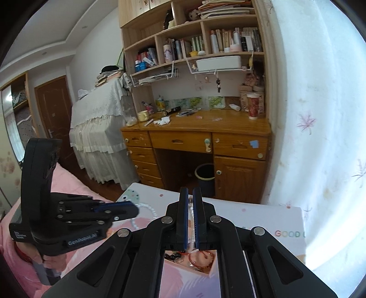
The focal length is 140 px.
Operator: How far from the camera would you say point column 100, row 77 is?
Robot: 46.4 inches
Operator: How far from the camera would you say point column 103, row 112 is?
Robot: 47.7 inches
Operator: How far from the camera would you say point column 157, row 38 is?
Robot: 32.5 inches
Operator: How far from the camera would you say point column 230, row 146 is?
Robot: 33.2 inches
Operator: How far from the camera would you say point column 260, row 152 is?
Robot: 30.7 inches
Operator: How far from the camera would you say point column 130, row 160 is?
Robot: 56.5 inches
